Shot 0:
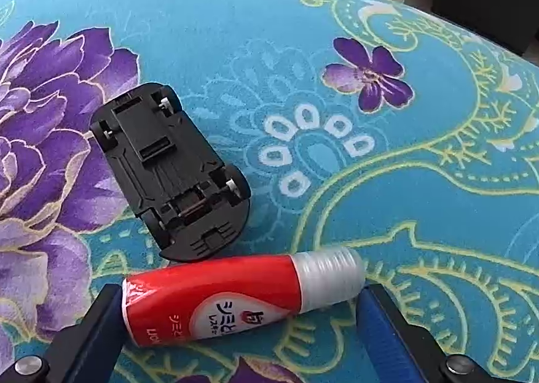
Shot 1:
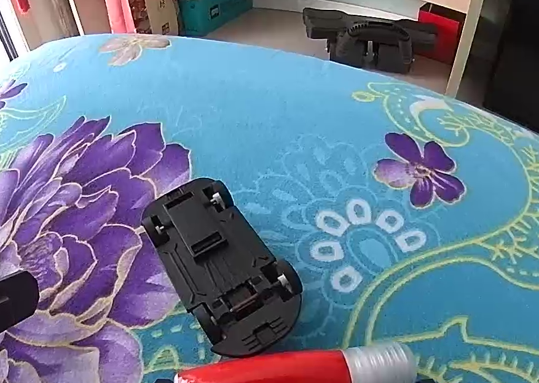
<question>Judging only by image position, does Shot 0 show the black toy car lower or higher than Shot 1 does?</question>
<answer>higher</answer>
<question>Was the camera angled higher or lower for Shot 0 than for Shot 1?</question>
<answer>lower</answer>
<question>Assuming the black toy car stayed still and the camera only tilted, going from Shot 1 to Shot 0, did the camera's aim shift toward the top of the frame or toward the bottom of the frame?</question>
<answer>toward the bottom of the frame</answer>
